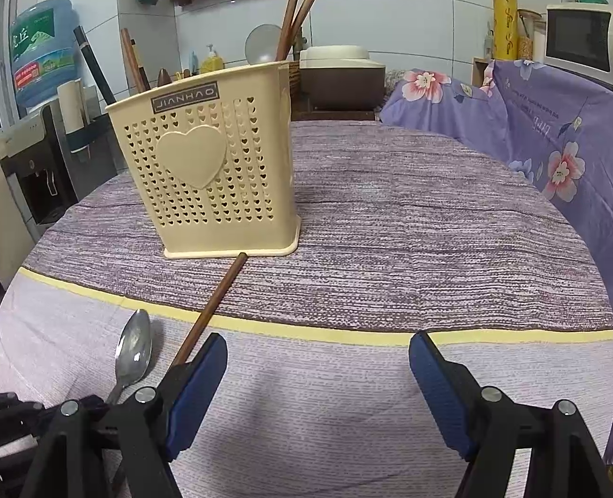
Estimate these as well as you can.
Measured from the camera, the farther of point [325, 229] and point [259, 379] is point [325, 229].
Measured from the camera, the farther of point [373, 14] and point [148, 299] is point [373, 14].
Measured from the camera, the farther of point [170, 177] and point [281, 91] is point [170, 177].
